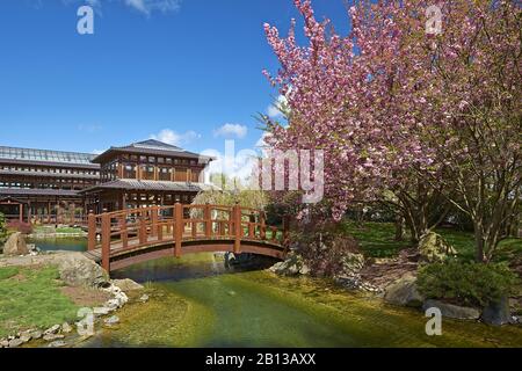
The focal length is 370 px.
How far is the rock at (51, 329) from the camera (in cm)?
838.3
